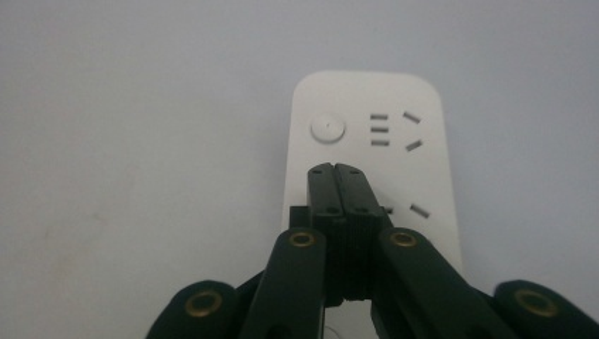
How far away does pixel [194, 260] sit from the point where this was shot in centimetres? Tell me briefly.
14.2 cm or so.
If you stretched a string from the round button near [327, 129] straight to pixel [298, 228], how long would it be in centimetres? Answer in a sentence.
They're about 6.3 cm apart.
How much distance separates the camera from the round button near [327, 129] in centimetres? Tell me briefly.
Around 12.8 cm.
